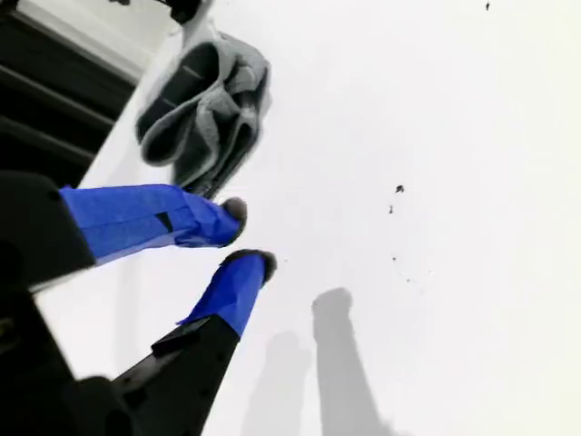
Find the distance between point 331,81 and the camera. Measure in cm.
~20.1 centimeters
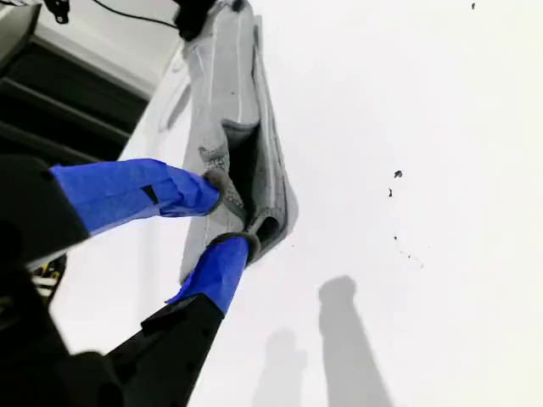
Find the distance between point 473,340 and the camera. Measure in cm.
~11.2 centimeters
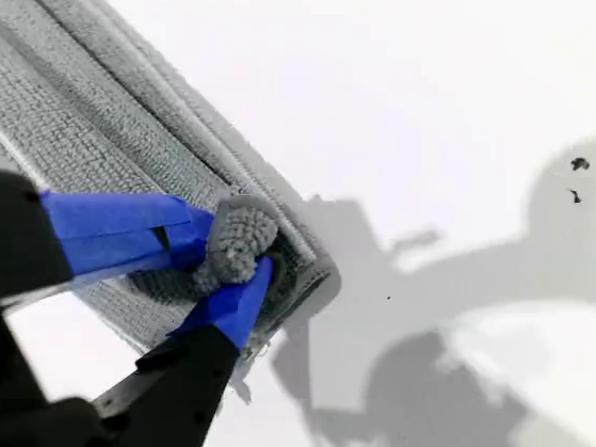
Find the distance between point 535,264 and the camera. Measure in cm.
~13.7 centimeters
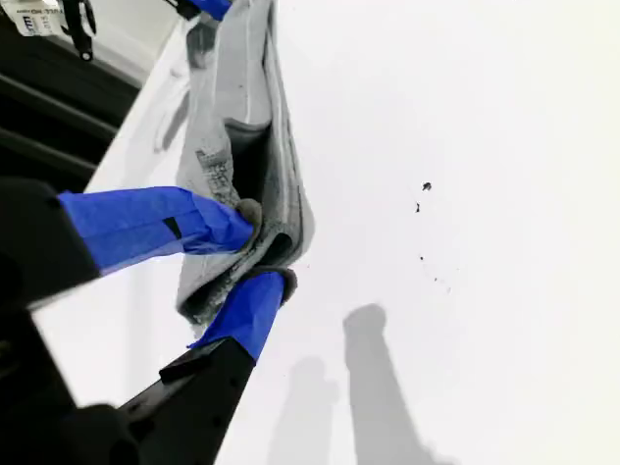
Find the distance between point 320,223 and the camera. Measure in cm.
~19.8 centimeters
